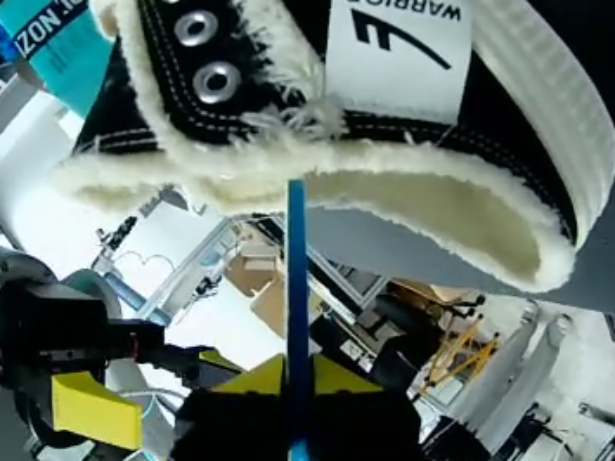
Q: Along the viewing direction, how far away is the black canvas shoe located at (x=503, y=144)?
A) 2.5 centimetres
B) 1.4 centimetres
C) 4.6 centimetres
D) 8.2 centimetres
A: D) 8.2 centimetres
Q: Depth to point (x=6, y=134), please.
A) 127.1 centimetres
B) 30.0 centimetres
C) 61.7 centimetres
D) 261.7 centimetres
A: D) 261.7 centimetres
Q: How far does point (x=222, y=335) lie from the point of view of this shot?
A) 106.7 centimetres
B) 277.2 centimetres
C) 172.0 centimetres
A: B) 277.2 centimetres
Q: depth of point (x=506, y=344)
A) 256.2 centimetres
B) 121.0 centimetres
C) 176.1 centimetres
D) 372.8 centimetres
A: C) 176.1 centimetres
